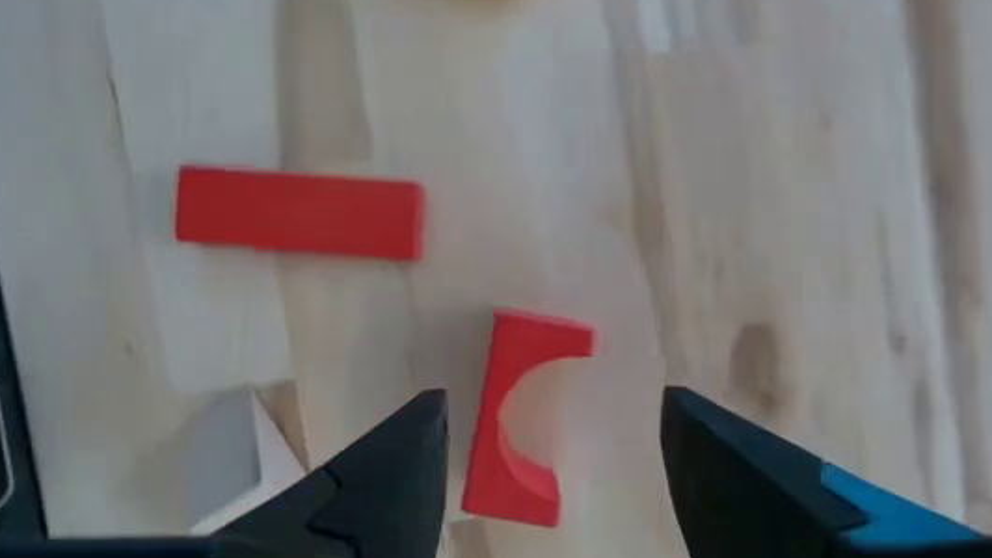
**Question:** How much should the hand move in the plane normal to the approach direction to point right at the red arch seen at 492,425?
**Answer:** Left by 1.5 cm, down by 4.2 cm.

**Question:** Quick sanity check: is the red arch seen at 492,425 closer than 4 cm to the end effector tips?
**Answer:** No.

